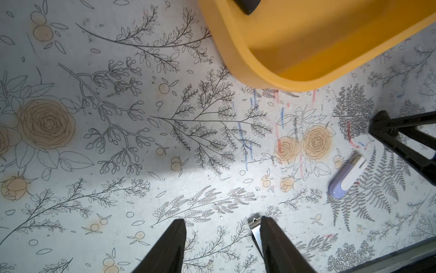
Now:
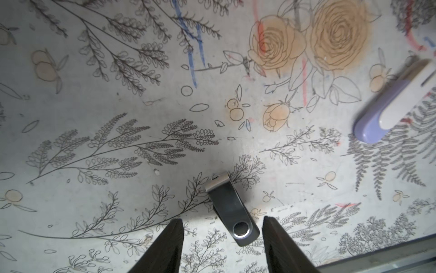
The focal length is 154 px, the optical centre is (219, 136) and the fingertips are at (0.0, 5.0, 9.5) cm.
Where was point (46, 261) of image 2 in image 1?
out of view
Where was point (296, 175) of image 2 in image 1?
[299, 217]
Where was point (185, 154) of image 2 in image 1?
[238, 206]
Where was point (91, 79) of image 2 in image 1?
[196, 169]
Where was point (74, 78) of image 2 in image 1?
[188, 169]
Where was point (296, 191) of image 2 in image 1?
[299, 227]
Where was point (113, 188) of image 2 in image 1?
[196, 229]
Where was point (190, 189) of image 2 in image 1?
[238, 227]
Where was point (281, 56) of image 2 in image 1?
[289, 154]
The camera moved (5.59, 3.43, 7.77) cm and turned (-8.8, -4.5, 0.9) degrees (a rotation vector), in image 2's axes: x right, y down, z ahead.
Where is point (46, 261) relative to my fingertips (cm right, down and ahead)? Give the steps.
Match in image 1: out of view, so can't triangulate
Estimated depth ≈ 10.4 cm
Right of the camera ≈ -11.8 cm
Down from the camera ≈ 7.9 cm
From the fingertips = (right, down, depth) - fingertips = (-11.8, 7.9, 10.4) - (0.0, 5.0, 9.5) = (-11.8, 2.9, 0.9) cm
Would closing now pinch that exact spot? no
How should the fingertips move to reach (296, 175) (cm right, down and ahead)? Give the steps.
Match in image 1: (299, 217)
Lens distortion: small, but non-square pixels can throw off triangulation
Estimated depth ≈ 11.3 cm
Right of the camera ≈ 5.7 cm
Down from the camera ≈ 2.7 cm
From the fingertips = (right, down, depth) - fingertips = (5.7, 2.7, 11.3) - (0.0, 5.0, 9.5) = (5.7, -2.3, 1.8) cm
Would closing now pinch that exact spot? no
